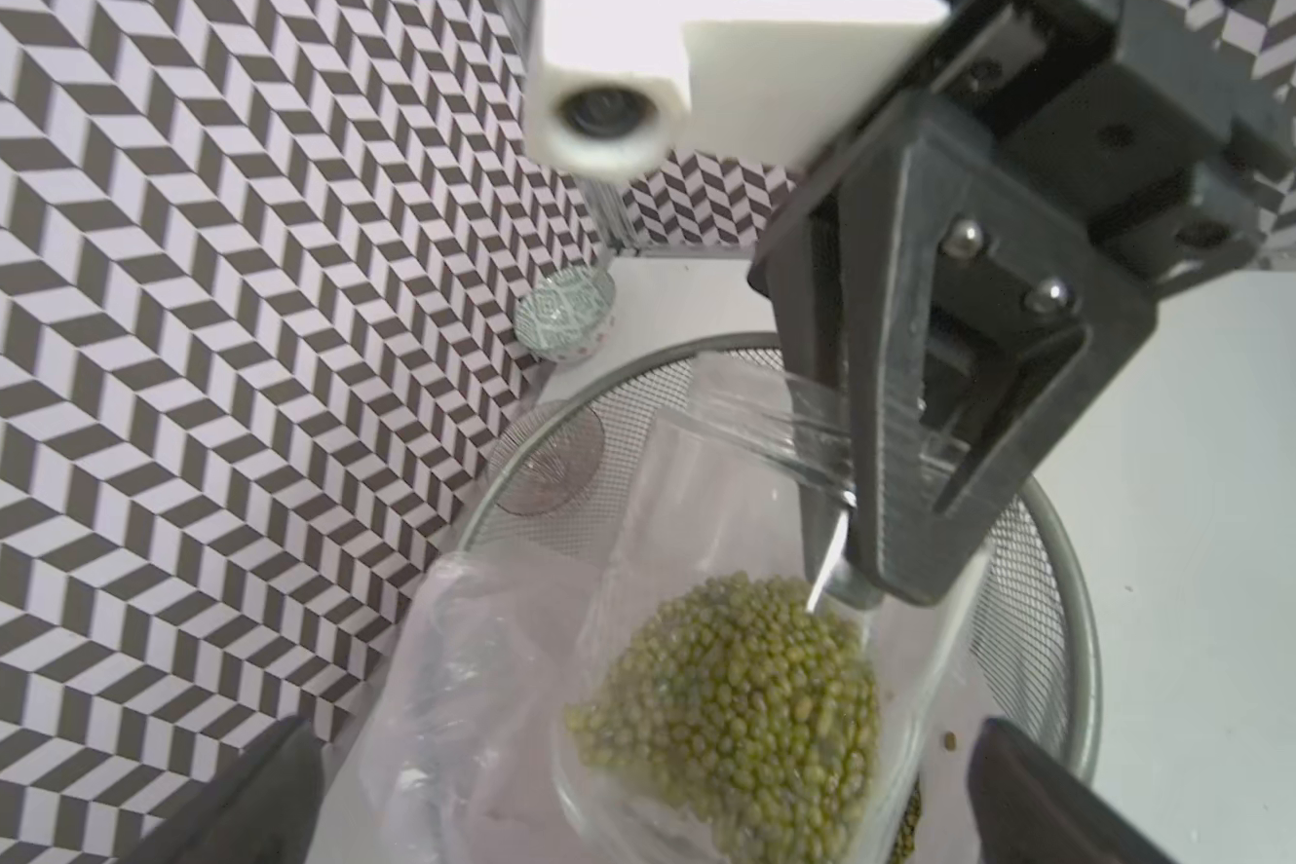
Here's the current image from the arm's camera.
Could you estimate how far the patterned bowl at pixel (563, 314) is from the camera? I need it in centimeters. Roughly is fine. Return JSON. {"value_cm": 65}
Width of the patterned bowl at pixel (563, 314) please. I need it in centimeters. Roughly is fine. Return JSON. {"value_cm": 9}
